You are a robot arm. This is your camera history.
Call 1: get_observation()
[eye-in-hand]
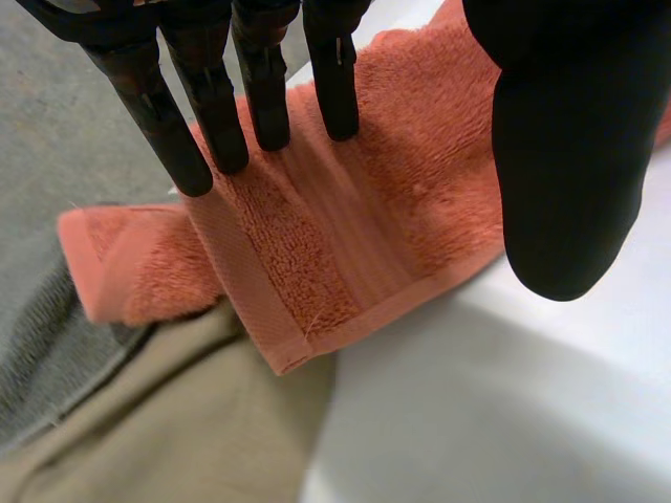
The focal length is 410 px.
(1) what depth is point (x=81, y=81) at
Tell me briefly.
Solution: 47 cm or so.
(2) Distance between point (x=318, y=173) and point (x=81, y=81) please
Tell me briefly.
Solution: Looks like 45 cm.
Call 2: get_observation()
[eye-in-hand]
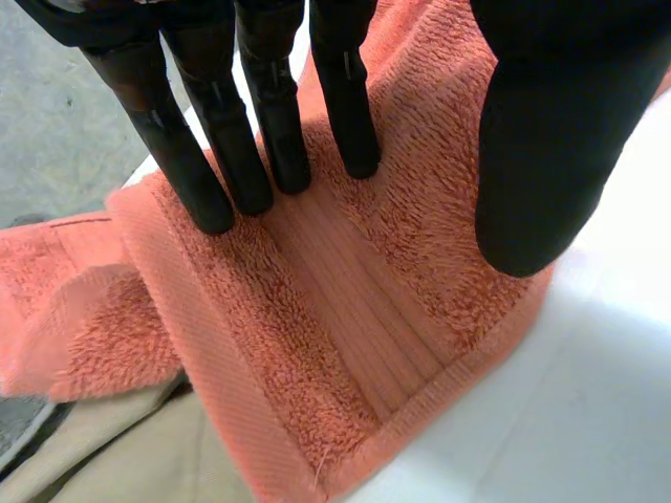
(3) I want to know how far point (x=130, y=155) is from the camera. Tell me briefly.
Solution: Estimated at 50 cm.
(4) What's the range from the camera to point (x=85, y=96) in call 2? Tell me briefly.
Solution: Approximately 46 cm.
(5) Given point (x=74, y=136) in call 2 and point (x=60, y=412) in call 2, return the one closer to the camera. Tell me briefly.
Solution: Point (x=60, y=412) in call 2.
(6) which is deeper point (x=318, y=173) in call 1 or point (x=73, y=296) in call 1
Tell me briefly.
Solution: The more distant is point (x=73, y=296) in call 1.
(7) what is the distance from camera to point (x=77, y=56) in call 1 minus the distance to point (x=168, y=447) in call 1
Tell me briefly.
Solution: My estimate is 31 cm.
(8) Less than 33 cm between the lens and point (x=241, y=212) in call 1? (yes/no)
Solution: yes
